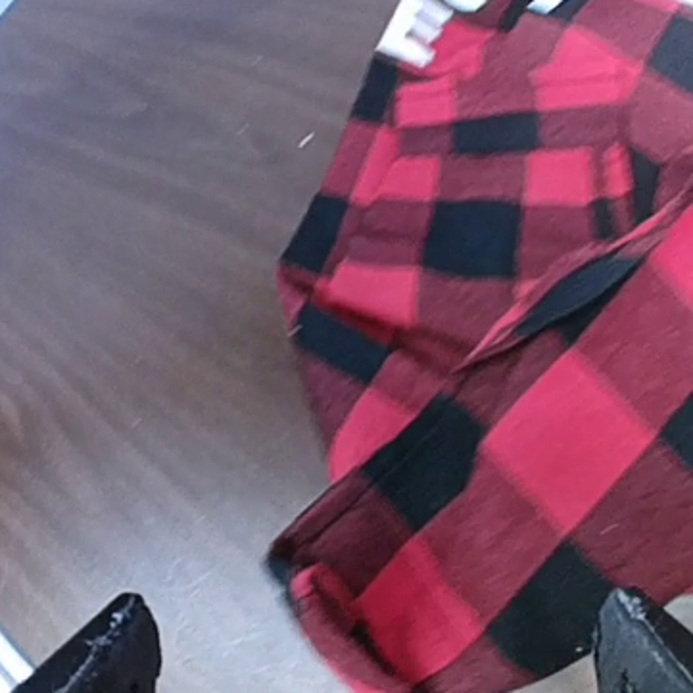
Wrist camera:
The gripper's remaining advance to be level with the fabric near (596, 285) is 11.5 centimeters.
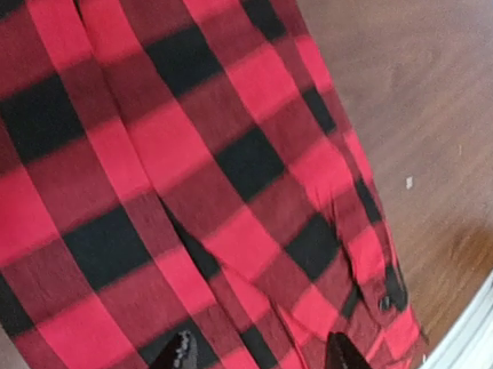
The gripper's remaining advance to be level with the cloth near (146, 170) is 11.7 centimeters.
